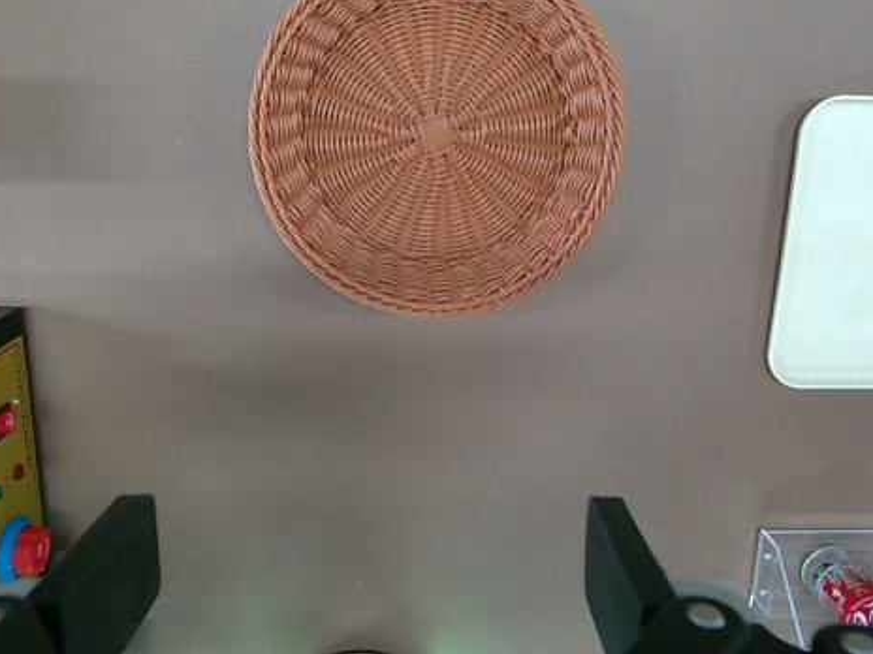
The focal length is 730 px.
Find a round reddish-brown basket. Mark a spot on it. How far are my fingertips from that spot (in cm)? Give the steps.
Where the fingertips would meet: pixel (378, 508), depth ≈ 16.3 cm
Round reddish-brown basket: pixel (437, 94), depth ≈ 60.1 cm
Ahead = object depth − fingertip depth = 60.1 − 16.3 = 43.8 cm
Right of the fingertips ≈ 1.6 cm
Down from the fingertips ≈ -20.1 cm
Distance = √(ahead² + right² + down²) = √(43.8² + 1.6² + (-20.1)²) = 48.2 cm
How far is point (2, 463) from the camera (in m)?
0.61
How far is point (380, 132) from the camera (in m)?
0.61
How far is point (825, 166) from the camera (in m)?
0.63
